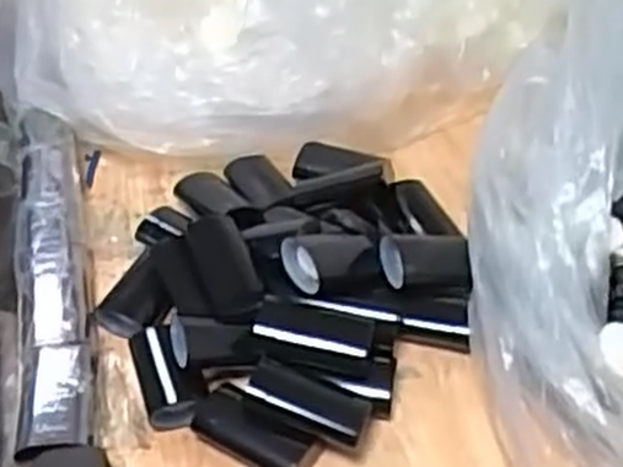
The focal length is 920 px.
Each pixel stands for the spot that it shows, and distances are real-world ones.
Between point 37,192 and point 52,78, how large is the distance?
89 millimetres

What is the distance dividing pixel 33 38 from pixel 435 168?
30.3 cm

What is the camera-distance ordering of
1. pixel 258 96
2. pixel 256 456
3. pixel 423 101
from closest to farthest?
pixel 256 456
pixel 258 96
pixel 423 101

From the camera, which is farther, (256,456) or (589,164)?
(589,164)

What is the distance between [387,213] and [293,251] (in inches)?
3.88

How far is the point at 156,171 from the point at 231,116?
0.318ft

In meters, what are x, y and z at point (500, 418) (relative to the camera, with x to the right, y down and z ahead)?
(0.087, 0.086, 0.456)

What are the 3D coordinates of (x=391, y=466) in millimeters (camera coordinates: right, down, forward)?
(37, 111, 460)

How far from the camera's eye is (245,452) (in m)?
0.457

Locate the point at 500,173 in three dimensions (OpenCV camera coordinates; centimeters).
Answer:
(10.4, -3.4, 53.3)

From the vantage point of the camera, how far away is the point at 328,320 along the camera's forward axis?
487 mm

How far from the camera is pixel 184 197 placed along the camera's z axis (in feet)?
1.962

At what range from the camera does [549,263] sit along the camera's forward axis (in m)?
0.487

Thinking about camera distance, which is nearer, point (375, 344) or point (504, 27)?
point (375, 344)

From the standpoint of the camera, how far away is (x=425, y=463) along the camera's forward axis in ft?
1.517

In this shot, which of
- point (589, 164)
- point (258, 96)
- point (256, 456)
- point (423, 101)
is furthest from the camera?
point (423, 101)

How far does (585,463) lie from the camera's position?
42.8cm

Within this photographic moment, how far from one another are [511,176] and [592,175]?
0.137ft

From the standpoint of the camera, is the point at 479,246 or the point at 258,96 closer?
the point at 479,246

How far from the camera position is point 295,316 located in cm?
48.5

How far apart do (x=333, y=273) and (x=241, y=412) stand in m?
0.099

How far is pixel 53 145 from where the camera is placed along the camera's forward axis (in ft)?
2.049

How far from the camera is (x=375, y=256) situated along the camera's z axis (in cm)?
52.7
